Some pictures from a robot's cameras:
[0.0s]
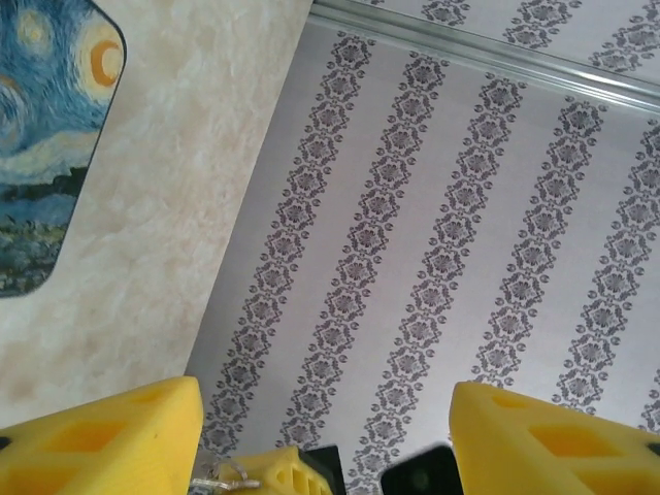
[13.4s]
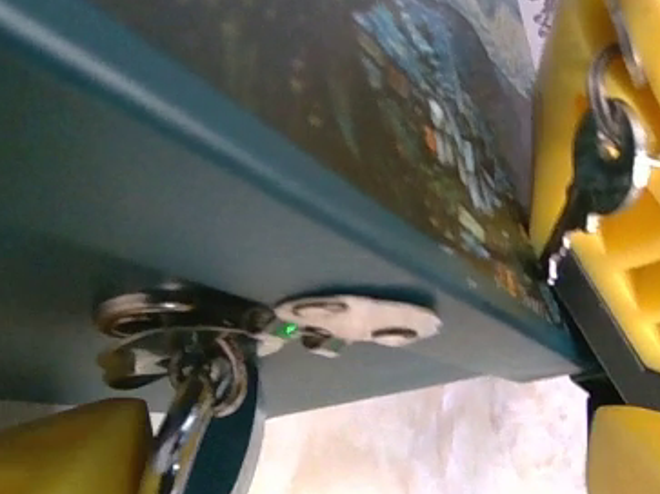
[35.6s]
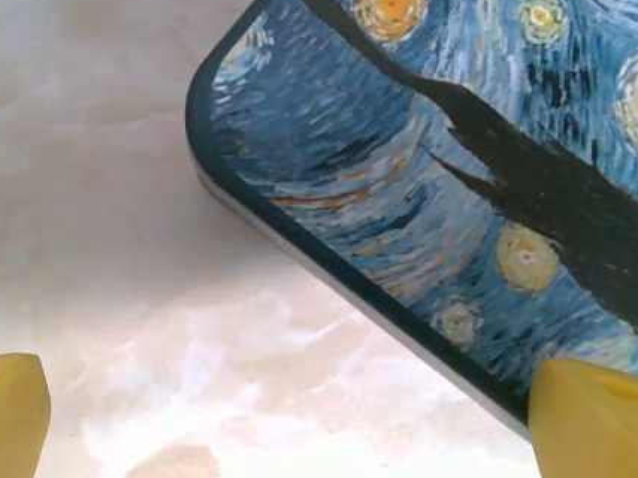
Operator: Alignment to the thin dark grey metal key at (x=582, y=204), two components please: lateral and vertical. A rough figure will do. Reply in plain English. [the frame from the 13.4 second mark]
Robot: Move 27 mm to the right and 28 mm up to align with the thin dark grey metal key at (x=582, y=204).
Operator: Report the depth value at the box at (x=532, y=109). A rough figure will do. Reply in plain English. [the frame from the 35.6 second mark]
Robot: Approximately 98 mm.
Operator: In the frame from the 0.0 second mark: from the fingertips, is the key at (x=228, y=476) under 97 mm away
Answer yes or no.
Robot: Yes
